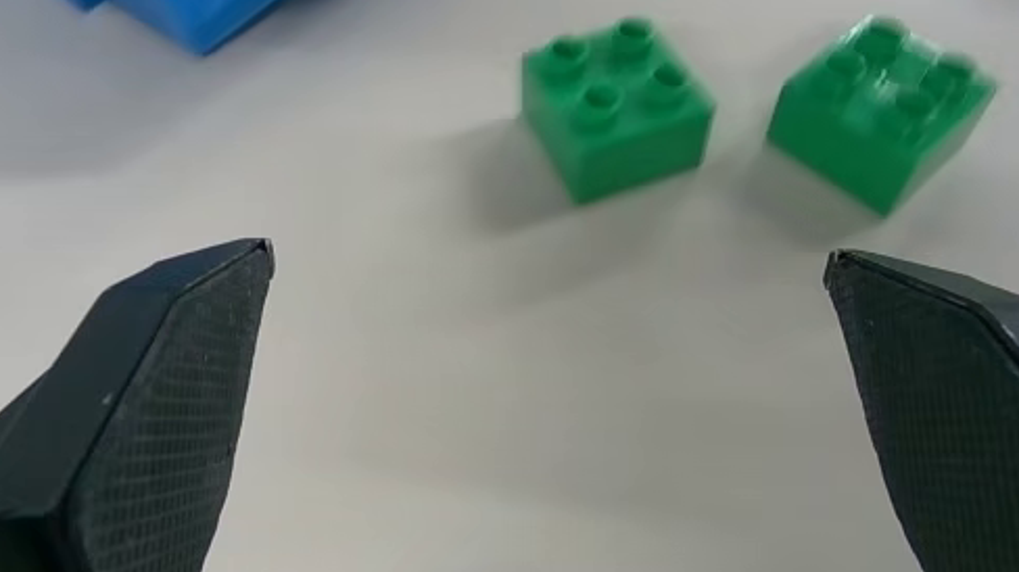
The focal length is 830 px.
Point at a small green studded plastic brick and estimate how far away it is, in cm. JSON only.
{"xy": [617, 113], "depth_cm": 16.5}
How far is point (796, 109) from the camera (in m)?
0.173
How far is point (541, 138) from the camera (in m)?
0.186
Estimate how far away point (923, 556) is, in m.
0.081
